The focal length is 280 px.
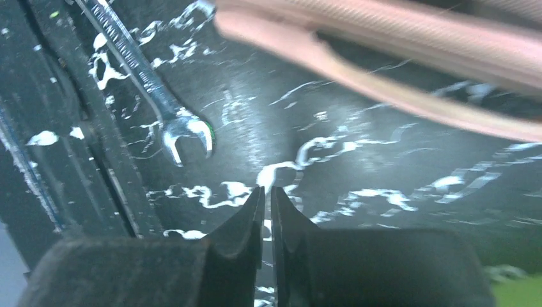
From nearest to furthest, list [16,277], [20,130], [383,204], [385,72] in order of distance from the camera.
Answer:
1. [16,277]
2. [385,72]
3. [383,204]
4. [20,130]

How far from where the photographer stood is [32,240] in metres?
0.27

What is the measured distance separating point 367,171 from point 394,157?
0.072 feet

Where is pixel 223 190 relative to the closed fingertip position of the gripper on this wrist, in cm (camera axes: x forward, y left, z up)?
(8.4, 3.9, -1.0)

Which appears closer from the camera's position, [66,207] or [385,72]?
[385,72]

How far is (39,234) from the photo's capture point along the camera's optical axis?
10.44 inches

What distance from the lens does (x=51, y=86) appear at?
9.21 inches

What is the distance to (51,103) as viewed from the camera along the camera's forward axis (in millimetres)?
237

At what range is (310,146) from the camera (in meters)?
0.22

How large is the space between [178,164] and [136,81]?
74mm

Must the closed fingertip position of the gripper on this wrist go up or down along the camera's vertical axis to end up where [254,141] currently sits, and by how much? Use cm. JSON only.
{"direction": "up", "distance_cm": 3.1}

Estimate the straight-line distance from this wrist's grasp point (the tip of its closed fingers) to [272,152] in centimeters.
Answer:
7.5

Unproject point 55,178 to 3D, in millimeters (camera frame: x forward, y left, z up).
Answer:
(252, 198, -21)

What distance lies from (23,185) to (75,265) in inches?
12.01

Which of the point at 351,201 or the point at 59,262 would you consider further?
the point at 351,201

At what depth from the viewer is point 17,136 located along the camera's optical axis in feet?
0.81

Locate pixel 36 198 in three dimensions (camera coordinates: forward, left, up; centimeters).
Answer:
(25.7, 22.1, -3.9)

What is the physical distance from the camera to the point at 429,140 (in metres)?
0.20

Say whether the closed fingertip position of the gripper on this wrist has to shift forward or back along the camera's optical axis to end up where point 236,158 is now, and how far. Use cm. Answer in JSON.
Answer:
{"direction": "forward", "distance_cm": 7.6}

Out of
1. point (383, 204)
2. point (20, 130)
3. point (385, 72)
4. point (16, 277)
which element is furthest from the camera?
point (20, 130)

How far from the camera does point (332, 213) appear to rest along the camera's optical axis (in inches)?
8.93

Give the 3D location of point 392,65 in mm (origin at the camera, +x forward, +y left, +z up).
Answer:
(197, -86, 65)

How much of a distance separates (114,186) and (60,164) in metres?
0.05

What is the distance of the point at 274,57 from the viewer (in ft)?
0.67

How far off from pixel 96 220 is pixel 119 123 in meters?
0.10

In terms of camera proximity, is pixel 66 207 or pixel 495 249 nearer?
pixel 495 249

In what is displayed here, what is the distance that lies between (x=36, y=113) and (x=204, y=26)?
170mm
